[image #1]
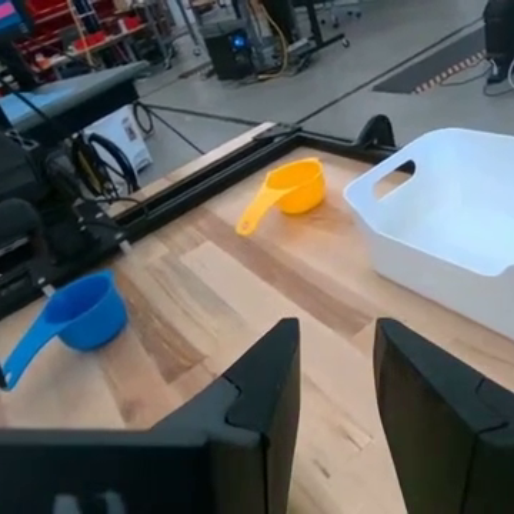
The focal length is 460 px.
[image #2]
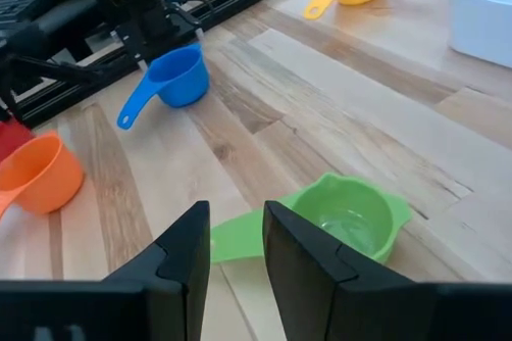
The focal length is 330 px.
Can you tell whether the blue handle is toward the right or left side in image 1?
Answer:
Left.
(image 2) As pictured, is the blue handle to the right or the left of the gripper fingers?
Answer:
Left.
